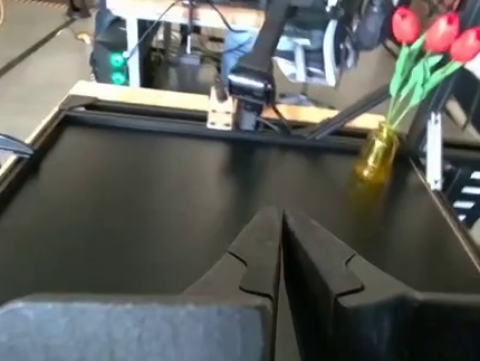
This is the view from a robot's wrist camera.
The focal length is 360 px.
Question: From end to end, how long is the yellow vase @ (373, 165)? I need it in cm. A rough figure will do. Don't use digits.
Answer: Twelve centimetres.

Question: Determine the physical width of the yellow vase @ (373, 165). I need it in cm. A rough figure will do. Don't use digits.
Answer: Six centimetres.

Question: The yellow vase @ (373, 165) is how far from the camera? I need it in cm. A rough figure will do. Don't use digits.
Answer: Sixty-eight centimetres.

